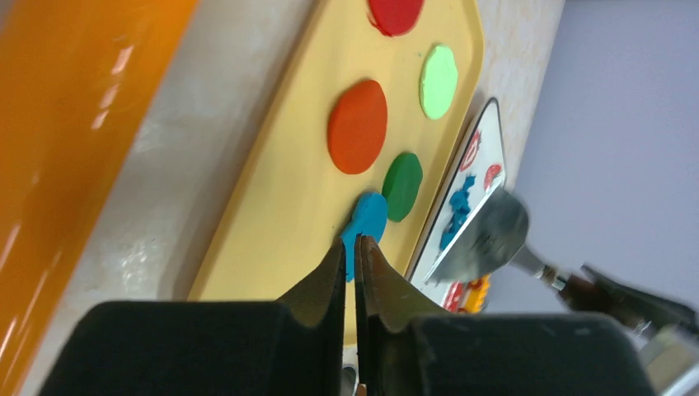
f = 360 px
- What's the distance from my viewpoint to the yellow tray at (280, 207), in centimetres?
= 19.3
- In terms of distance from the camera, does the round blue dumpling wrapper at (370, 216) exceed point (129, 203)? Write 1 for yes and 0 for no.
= 1
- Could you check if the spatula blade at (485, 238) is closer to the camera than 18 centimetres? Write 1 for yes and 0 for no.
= 0
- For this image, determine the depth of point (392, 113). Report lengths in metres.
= 0.264
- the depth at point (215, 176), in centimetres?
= 15.5
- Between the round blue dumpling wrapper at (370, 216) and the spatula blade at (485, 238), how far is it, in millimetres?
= 89
